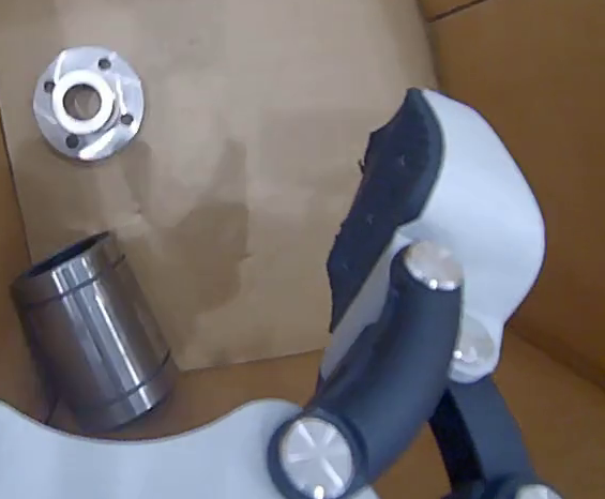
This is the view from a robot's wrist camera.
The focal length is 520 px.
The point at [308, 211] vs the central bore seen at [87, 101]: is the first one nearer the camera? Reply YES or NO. NO
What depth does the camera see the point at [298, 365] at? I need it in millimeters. About 273 mm
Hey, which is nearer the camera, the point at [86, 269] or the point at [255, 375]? The point at [86, 269]
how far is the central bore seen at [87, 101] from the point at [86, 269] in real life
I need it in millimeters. About 82 mm
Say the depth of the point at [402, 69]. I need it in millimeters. About 252 mm
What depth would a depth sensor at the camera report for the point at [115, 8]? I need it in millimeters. About 217 mm
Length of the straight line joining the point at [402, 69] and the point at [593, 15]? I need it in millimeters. About 101 mm
